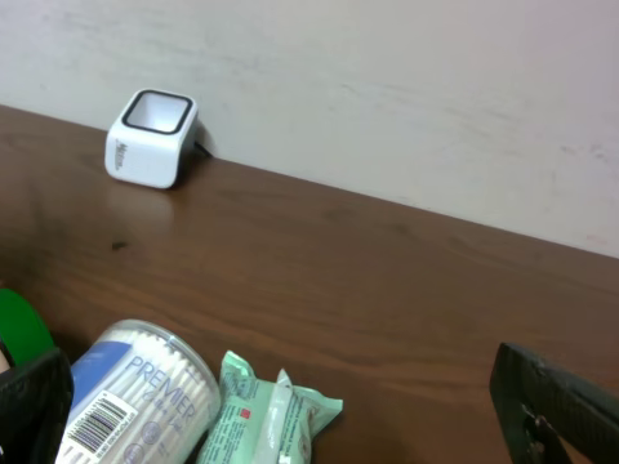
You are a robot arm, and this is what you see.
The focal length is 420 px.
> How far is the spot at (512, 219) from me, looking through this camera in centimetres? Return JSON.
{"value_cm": 63.0}
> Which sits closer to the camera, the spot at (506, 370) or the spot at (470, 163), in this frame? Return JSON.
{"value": "spot at (506, 370)"}
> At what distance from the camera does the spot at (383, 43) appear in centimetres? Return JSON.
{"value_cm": 53.2}
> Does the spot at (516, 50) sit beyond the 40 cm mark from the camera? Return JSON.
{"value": true}
